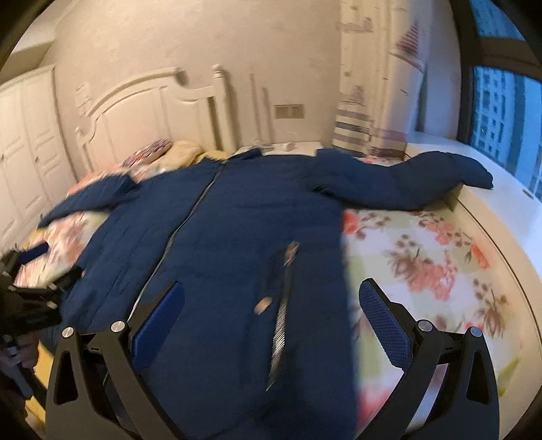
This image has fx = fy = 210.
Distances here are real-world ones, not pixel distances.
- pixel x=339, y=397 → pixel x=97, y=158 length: 84.3 in
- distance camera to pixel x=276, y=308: 8.0 in
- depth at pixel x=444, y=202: 13.3 in
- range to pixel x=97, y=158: 52.1 in
